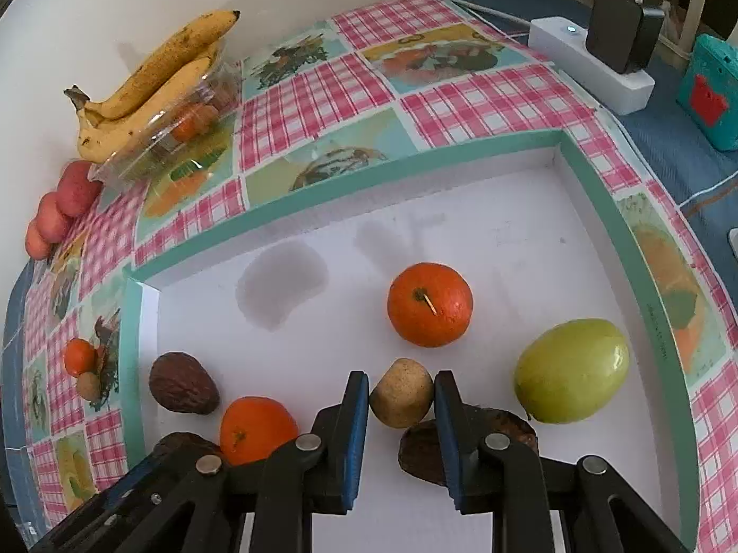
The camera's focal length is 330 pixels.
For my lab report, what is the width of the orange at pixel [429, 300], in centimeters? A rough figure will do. Approx. 4 cm
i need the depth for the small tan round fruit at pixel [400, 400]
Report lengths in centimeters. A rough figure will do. Approx. 12 cm
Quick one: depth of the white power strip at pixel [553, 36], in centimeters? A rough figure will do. Approx. 18 cm
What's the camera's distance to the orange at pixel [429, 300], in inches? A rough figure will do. Approx. 5 in
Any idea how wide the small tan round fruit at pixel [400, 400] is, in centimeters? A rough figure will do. Approx. 2 cm
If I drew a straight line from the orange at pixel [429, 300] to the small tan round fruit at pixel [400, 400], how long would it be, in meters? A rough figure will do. Approx. 0.04 m
